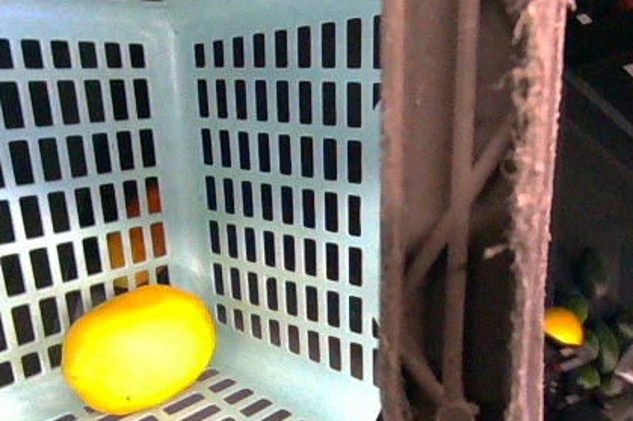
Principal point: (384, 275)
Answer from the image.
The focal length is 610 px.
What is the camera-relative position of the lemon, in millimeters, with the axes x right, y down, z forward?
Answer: (-125, 35, 304)
